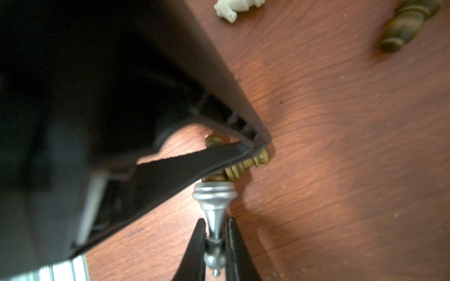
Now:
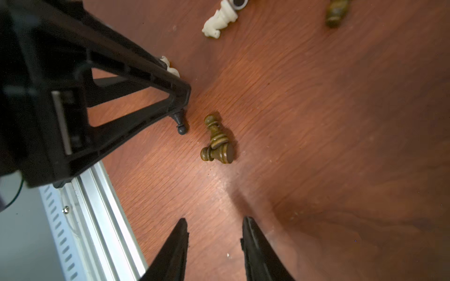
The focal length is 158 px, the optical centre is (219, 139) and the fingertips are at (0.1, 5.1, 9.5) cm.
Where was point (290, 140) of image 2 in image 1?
[291, 182]
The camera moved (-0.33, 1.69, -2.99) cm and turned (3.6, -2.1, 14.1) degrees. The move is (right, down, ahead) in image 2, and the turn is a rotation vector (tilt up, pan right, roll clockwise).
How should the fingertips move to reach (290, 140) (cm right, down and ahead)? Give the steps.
In image 1: (291, 182)
Lens distortion: small
Corrected for the turn = (291, 182) rotated by (-3.6, 2.1, -14.1) degrees = (309, 173)
Disparity in y = 173 - 140 = 33 px
Pixels from centre = 173 - 139 = 34 px
Depth = (focal length · move down - pixels from centre · move ahead) / disparity = (158 · 1.69 - 34 · (-2.99)) / 33 = (267.02 - (-101.66)) / 33 = 368.68 / 33 = 11.2 cm
Right of the camera = (x - centre x) · depth / focal length = (290 - 219) · 11.2 / 158 = 5.0 cm
Down from the camera = (y - centre y) · depth / focal length = (140 - 139) · 11.2 / 158 = 0.1 cm
From the fingertips = (right, down, depth) - fingertips = (5.0, 0.1, 11.2) - (0.1, 5.1, 9.5) = (4.9, -5.0, 1.7) cm
Between the fingers? no
